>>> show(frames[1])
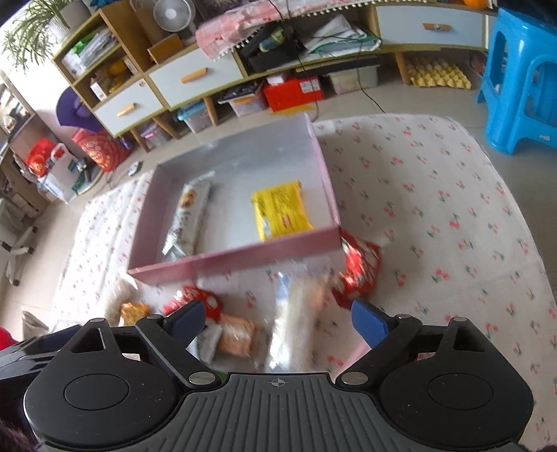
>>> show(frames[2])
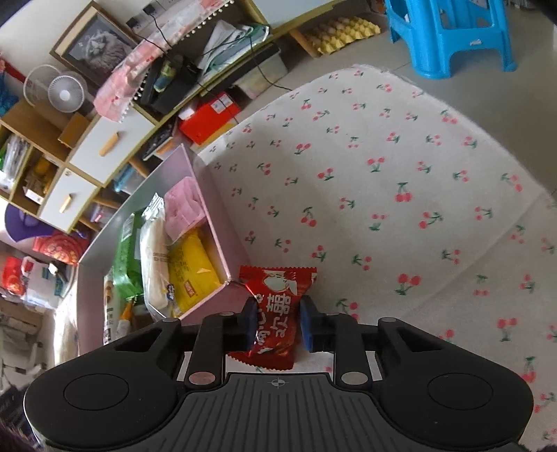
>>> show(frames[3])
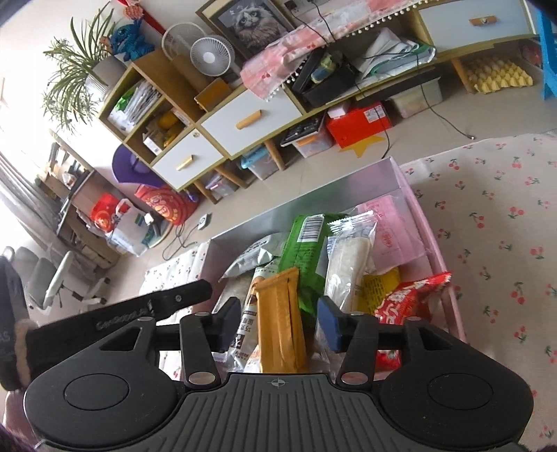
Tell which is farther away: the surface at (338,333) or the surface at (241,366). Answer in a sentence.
Checking the surface at (338,333) against the surface at (241,366), the farther from the camera turns out to be the surface at (241,366).

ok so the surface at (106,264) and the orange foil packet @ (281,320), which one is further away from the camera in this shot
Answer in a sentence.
Comparing the orange foil packet @ (281,320) and the surface at (106,264), the more distant object is the surface at (106,264).

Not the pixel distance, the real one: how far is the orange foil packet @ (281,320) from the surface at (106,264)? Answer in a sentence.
The straight-line distance between the orange foil packet @ (281,320) and the surface at (106,264) is 104.8 inches.

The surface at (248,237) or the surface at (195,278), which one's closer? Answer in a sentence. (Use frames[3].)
When the surface at (195,278) and the surface at (248,237) are compared by distance to the camera, the closer is the surface at (248,237).

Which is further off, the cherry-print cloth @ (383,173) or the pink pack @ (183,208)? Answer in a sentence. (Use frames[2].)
Of the cherry-print cloth @ (383,173) and the pink pack @ (183,208), the more distant from the viewpoint is the pink pack.

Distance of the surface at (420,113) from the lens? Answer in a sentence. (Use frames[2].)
Along the camera's viewing axis, the surface at (420,113) is 7.5 inches out.

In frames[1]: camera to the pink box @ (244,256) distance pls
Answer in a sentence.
The camera is separated from the pink box @ (244,256) by 10.2 inches.

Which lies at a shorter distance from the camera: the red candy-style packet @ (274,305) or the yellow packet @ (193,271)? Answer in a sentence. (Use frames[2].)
Measured from the camera, the closer of the red candy-style packet @ (274,305) and the yellow packet @ (193,271) is the red candy-style packet.

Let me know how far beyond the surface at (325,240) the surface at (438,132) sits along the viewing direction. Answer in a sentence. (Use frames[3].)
Along the viewing axis, the surface at (438,132) lies beyond the surface at (325,240) by 18.4 inches.

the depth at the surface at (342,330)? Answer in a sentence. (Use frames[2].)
Looking through the camera, the surface at (342,330) is about 3.3 inches away.

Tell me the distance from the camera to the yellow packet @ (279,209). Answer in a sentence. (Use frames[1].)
The camera is separated from the yellow packet @ (279,209) by 11.2 inches.

